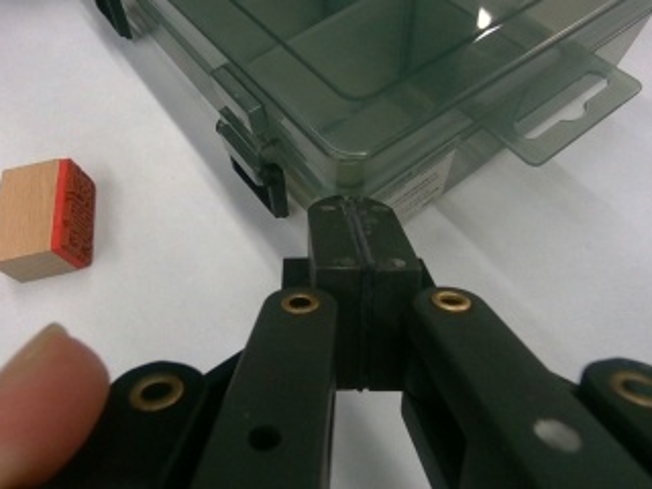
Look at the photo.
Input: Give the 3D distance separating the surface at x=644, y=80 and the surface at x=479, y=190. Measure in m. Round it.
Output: About 0.08 m
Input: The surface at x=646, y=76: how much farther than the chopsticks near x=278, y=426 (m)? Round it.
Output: Chopsticks not found
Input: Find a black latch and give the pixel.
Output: x=259, y=172
